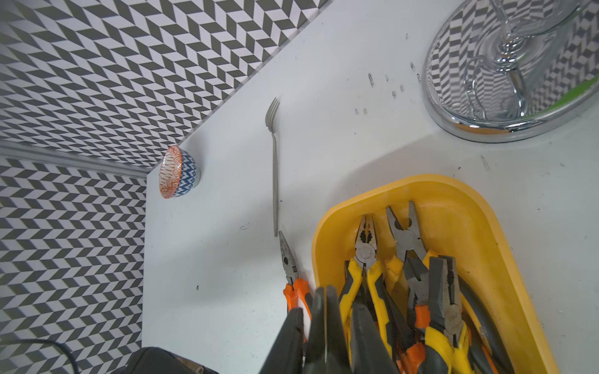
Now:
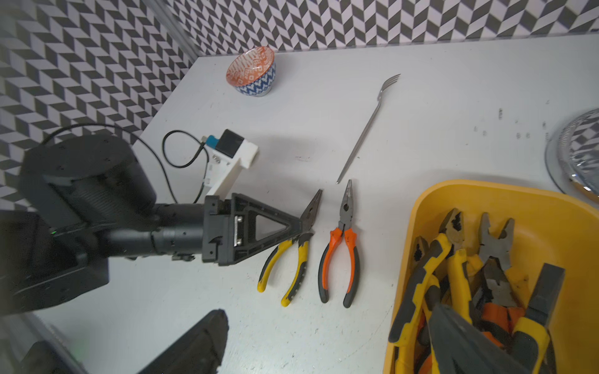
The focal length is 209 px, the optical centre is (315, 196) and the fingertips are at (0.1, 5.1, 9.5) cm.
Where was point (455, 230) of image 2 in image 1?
[365, 243]
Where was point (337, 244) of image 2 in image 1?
[294, 299]
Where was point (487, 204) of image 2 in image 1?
[386, 197]
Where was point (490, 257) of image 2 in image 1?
[407, 252]
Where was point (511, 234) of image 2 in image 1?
[416, 217]
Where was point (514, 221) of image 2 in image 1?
[415, 201]
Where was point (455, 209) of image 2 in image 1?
[363, 217]
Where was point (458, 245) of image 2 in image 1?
[370, 261]
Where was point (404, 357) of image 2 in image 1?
out of view
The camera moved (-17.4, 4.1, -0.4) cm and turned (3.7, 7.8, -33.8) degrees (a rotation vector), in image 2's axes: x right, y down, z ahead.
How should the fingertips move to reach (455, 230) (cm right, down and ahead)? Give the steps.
In image 1: (365, 243)
Lens distortion: small
Without the rotation = (365, 243) rotated by (-3.7, -7.8, 33.8) degrees = (300, 268)
Shift in x = 300 - 455 = -155 px
Pixels from centre = 300 - 315 = -15 px
Depth = (focal length * move right - pixels from centre * move ahead) / shift = (209 * (-17.4) - (-15) * (-0.4)) / (-155) = (-3636.6 - 6) / (-155) = -3642.6 / (-155) = 23.5 cm
Right of the camera ≈ 15.7 cm
Down from the camera ≈ 3.6 cm
Offset = (right, down, depth) - fingertips = (15.7, 3.6, 23.5) - (0.1, 5.1, 9.5) = (15.6, -1.5, 14.0) cm
If I closed now, would that point be between the fingertips? no
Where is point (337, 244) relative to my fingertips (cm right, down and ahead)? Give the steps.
In image 1: (294, 299)
Lens distortion: small
Without the rotation = (294, 299) rotated by (-3.7, -7.8, 33.8) degrees = (203, 280)
Shift in x = 203 - 337 = -134 px
Pixels from centre = 203 - 315 = -112 px
Depth = (focal length * move right - pixels from centre * move ahead) / shift = (209 * (-17.4) - (-112) * (-0.4)) / (-134) = (-3636.6 - 44.8) / (-134) = -3681.4 / (-134) = 27.5 cm
Right of the camera ≈ 2.9 cm
Down from the camera ≈ 5.9 cm
Offset = (right, down, depth) - fingertips = (2.9, 5.9, 27.5) - (0.1, 5.1, 9.5) = (2.8, 0.8, 18.0) cm
If I closed now, would that point be between the fingertips? no
